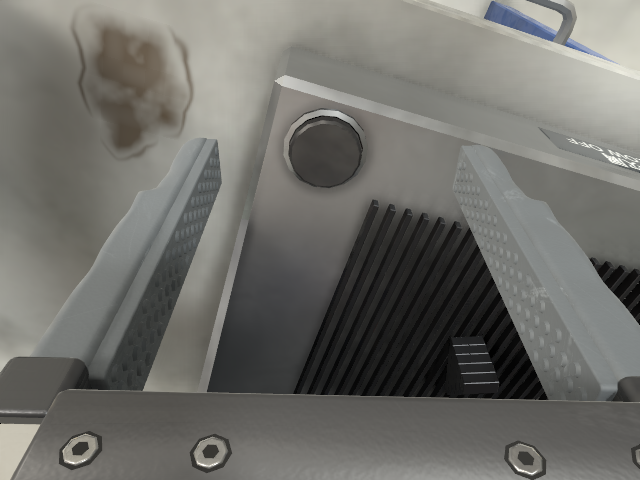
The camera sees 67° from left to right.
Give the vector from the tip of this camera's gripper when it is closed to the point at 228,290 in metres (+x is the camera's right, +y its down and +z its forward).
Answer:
(-0.063, 0.057, 0.133)

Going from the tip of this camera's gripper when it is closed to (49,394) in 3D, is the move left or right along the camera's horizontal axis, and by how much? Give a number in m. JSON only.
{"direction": "left", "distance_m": 0.046}

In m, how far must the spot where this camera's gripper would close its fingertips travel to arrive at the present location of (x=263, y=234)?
0.176

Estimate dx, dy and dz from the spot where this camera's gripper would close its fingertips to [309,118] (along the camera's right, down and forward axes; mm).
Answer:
(-12, -45, 117)

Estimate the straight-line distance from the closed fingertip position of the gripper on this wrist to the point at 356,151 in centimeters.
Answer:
12.5

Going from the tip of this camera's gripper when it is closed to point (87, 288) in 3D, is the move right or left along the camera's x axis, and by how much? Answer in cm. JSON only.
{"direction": "left", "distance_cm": 5.2}

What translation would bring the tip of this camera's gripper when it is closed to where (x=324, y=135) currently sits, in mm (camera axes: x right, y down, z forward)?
(-4, -35, 115)

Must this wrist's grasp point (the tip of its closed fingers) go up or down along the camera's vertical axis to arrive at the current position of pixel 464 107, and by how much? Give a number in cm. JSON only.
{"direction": "up", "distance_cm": 6.6}

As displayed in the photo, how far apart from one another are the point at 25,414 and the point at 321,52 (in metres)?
0.319

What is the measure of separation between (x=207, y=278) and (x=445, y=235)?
9.27 inches

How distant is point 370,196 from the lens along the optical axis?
31.7 cm

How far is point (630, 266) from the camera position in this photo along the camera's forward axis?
13.69 inches

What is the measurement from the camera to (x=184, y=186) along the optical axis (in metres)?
0.133

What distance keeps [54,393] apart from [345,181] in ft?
0.795

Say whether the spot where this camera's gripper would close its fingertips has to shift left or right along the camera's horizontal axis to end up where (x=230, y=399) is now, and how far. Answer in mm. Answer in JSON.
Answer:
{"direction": "left", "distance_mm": 18}

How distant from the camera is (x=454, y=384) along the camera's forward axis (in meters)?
0.373

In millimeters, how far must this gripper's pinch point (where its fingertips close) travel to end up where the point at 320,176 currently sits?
131

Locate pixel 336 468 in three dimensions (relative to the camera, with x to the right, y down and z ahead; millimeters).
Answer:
(2, 26, 55)

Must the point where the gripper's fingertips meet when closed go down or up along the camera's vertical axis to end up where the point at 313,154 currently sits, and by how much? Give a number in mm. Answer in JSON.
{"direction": "up", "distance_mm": 25}

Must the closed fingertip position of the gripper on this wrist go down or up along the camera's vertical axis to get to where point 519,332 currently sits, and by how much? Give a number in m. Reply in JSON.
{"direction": "down", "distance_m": 0.047}
